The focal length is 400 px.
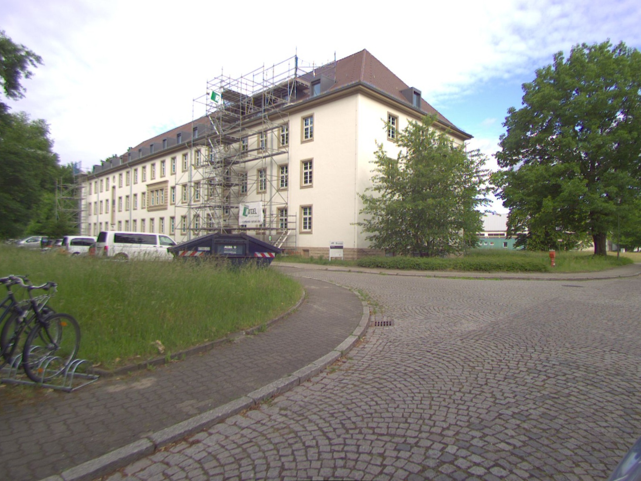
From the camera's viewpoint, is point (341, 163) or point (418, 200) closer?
point (418, 200)

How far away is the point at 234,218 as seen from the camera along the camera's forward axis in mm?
38576

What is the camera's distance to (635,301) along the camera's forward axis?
31.8ft

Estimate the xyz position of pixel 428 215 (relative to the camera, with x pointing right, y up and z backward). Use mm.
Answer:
(6103, 1351, -22197)

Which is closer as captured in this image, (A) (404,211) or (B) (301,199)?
(A) (404,211)

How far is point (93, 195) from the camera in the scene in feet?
228

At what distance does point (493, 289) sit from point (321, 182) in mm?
19551

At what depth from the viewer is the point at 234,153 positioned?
111ft

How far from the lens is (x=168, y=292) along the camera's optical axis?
20.6 feet

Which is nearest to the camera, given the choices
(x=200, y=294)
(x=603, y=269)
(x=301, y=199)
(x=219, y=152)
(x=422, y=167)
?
(x=200, y=294)

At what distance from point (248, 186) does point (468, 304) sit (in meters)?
30.0

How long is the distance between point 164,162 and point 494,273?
42.6m

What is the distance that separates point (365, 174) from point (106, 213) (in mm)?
51850

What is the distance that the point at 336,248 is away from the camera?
26.3 meters

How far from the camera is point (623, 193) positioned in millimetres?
30500

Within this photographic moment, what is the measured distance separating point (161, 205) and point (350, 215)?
1217 inches

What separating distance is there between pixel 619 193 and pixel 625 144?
205 inches

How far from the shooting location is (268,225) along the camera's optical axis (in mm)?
34727

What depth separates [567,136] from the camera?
28924 millimetres

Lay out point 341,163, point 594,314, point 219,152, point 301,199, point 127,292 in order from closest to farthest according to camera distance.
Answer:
point 127,292 → point 594,314 → point 341,163 → point 301,199 → point 219,152

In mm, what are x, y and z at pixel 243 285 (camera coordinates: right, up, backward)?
(-1627, -922, -8532)

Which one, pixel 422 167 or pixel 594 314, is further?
pixel 422 167

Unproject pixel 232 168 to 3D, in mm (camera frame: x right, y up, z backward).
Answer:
(-8511, 6673, -38897)
